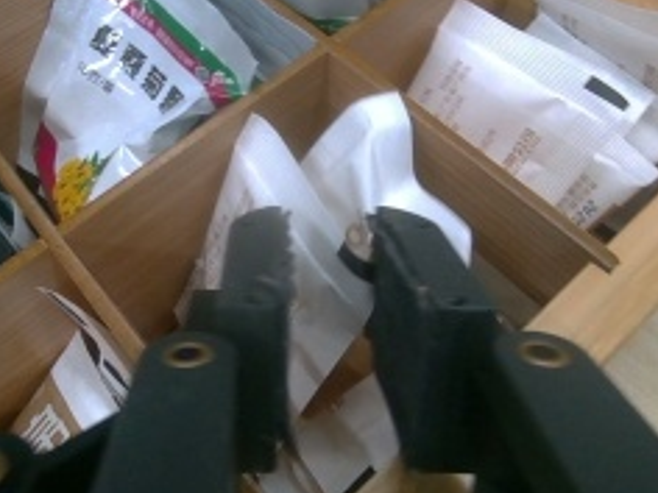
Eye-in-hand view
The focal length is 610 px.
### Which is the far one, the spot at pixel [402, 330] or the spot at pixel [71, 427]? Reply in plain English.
Between the spot at pixel [402, 330] and the spot at pixel [71, 427], the more distant from the lens is the spot at pixel [71, 427].

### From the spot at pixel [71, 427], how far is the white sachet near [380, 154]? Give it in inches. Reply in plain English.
The white sachet near [380, 154] lies at a distance from the spot at pixel [71, 427] of about 3.4in.

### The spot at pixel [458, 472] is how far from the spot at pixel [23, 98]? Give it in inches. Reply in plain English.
The segment joining the spot at pixel [23, 98] and the spot at pixel [458, 472] has a length of 5.8in.

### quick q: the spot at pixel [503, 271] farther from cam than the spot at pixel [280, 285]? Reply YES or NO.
YES

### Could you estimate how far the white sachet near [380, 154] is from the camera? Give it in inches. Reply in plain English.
Relative to the camera, the white sachet near [380, 154] sits at a depth of 4.0in.

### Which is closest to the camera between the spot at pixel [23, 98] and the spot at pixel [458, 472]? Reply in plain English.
Out of the spot at pixel [23, 98] and the spot at pixel [458, 472], closest to the camera is the spot at pixel [458, 472].

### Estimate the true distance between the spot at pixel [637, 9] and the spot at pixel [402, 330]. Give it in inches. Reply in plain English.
distance from the spot at pixel [637, 9] to the spot at pixel [402, 330] is roughly 4.2in

